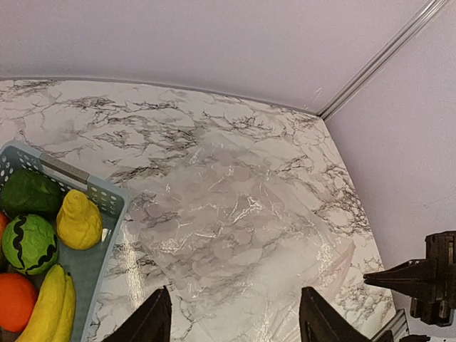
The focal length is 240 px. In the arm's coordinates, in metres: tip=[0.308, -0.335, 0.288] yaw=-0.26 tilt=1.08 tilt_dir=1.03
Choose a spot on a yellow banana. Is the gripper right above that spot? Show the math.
Yellow banana: at (54, 296)
Spot straight below the gripper: (149, 307)
Error right in the picture ≈ -0.125 m
Error up in the picture ≈ -0.010 m (as if seen from straight overhead; perspective puts the point's pixel above the landing spot)
Picture right, in the arm's axes = (cos(yaw), sin(yaw)) = (cos(-0.26), sin(-0.26)) = (0.966, -0.257)
Picture up, in the arm's axes = (-sin(yaw), cos(yaw)) = (0.257, 0.966)
Move = error right · picture right + error up · picture up = -0.125 · (0.966, -0.257) + (-0.010) · (0.257, 0.966) = (-0.123, 0.022) m
Goal = tip + move = (0.308, -0.335) + (-0.123, 0.022) = (0.185, -0.313) m
Distance to move = √((-0.123)² + 0.022²) = 0.125 m
Lined up (within 0.02 m)? 0.125 ≥ 0.02, so no
